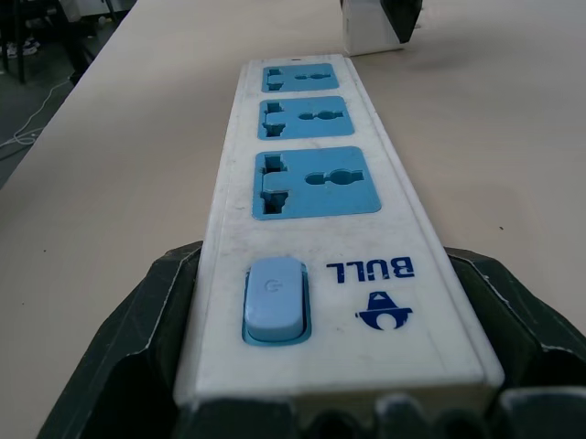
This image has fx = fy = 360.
**Question:** Measure the width of the small blue switch seen at [273, 306] from the image. Report lengths in m. Roughly is fine.
**Answer:** around 0.01 m

**Question:** please estimate depth for the small blue switch seen at [273, 306]
Report lengths in m. Roughly is fine.
**Answer:** around 0.06 m

